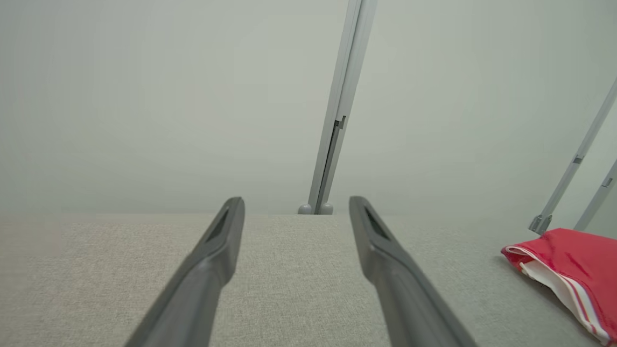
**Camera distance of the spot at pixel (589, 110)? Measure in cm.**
93.3

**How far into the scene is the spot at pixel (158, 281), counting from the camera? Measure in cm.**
25.5

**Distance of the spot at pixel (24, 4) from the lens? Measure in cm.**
42.9

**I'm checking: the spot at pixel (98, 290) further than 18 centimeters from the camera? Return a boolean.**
True

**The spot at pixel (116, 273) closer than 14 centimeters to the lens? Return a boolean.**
False

